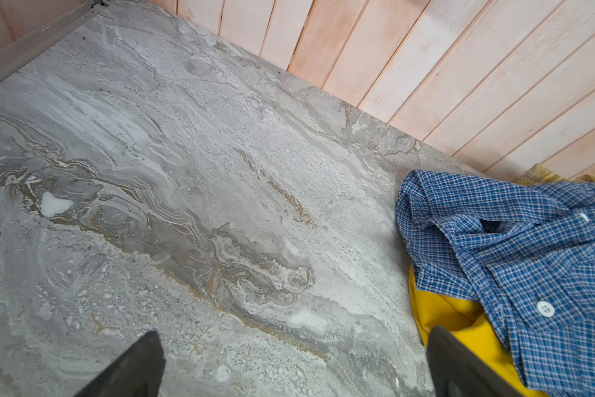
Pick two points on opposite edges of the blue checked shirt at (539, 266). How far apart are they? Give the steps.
Physical size ≈ 20.3 cm
Endpoints: (539, 185), (539, 389)
Size in the image = 389 - 185 = 204 px
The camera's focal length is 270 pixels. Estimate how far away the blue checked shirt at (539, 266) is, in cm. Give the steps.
Distance from the camera = focal length · physical size / size in the image = 270 · 20.3 / 204 = 26.9 cm
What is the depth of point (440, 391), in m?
0.09
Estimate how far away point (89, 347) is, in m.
0.18
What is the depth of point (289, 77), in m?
0.41
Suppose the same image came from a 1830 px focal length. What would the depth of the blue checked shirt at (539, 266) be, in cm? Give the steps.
Distance from the camera = focal length · physical size / size in the image = 1830 · 20.3 / 204 = 182.1 cm
